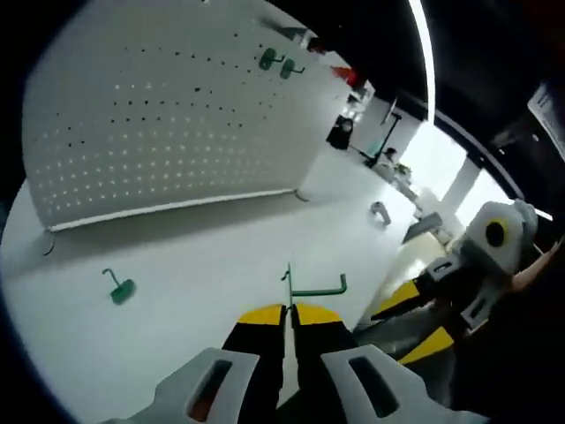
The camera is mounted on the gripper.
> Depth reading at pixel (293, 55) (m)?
0.26
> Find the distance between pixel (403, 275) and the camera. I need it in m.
1.90
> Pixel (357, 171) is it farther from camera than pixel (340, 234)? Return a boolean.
true
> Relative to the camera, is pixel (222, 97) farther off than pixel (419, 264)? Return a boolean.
false
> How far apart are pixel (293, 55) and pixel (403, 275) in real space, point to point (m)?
2.41
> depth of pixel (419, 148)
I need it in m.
4.01
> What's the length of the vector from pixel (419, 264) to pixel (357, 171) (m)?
2.18
